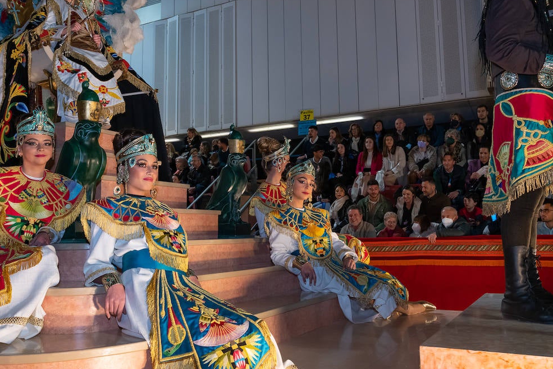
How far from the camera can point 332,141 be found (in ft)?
25.8

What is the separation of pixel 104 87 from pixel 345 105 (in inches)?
224

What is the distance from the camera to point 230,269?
10.4 feet

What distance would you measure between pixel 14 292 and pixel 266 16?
8.84 meters

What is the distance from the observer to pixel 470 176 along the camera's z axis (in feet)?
19.2

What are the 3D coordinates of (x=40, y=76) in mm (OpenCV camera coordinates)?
(-2066, -946, 4277)

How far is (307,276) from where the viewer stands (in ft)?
10.0

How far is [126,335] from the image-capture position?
2121mm

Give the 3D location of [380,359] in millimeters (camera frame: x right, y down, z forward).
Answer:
(506, 847, 2419)

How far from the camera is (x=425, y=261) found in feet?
14.0

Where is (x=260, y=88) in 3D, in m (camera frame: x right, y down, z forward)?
(-0.33, -1.96, 9.96)

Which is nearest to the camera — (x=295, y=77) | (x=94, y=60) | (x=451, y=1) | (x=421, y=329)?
(x=421, y=329)

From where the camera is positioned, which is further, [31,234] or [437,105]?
[437,105]

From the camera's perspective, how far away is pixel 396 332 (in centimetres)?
303

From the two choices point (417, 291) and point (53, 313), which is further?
point (417, 291)

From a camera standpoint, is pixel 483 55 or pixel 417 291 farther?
pixel 417 291

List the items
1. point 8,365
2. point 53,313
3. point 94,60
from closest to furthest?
point 8,365, point 53,313, point 94,60

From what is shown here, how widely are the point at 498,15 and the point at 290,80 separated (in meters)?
7.52

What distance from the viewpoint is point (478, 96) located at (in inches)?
305

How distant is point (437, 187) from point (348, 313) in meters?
3.14

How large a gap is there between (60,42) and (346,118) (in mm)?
6087

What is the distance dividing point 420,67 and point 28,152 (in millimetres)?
7030

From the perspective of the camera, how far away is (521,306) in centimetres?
220
